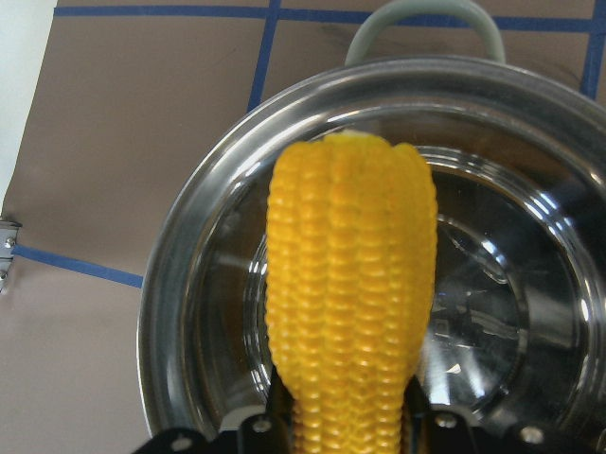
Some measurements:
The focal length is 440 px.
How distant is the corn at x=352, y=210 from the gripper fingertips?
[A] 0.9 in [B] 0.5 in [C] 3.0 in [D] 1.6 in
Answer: C
